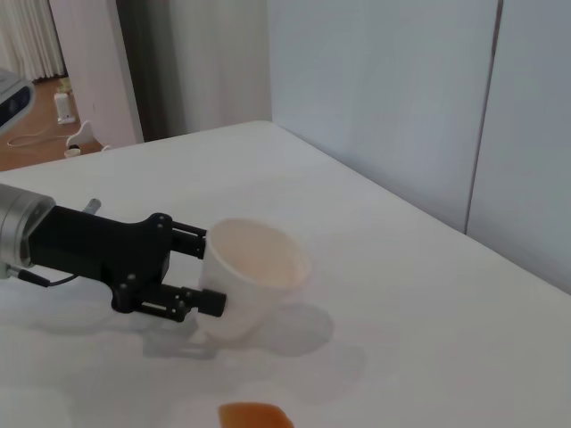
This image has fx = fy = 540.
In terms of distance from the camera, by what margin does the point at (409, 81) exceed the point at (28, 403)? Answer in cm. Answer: 22.0 cm behind.
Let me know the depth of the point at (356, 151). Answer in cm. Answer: Maybe 72.7 cm.
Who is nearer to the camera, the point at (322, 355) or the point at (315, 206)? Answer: The point at (322, 355) is the nearer one.
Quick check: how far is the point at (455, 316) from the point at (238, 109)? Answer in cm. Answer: Around 98.7 cm, point to point.
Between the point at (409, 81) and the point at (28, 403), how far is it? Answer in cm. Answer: About 47.9 cm, straight-line.
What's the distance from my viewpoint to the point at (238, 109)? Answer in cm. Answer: It's about 134.8 cm away.
